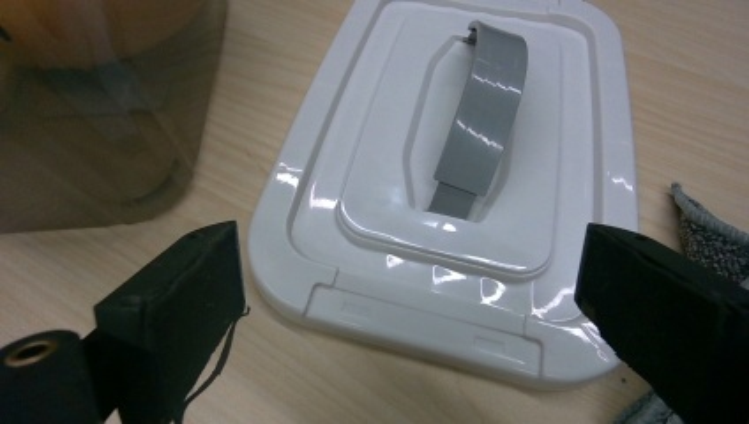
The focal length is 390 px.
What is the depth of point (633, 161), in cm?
19.4
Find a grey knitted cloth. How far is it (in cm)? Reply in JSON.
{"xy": [714, 242], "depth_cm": 15.8}
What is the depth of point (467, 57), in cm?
23.7
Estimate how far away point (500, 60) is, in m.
0.18
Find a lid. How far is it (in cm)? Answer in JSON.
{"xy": [444, 287], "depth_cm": 16.4}
